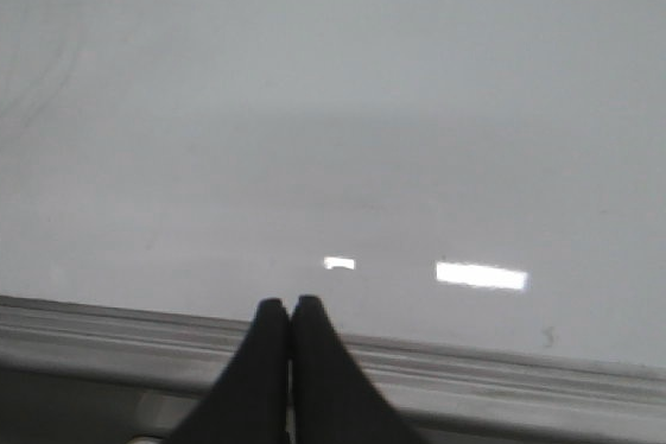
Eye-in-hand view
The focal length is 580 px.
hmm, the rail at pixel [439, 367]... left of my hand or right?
right
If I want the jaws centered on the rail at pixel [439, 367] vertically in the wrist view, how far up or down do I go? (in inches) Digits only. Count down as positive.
1.2
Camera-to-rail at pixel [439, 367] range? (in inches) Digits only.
6.2
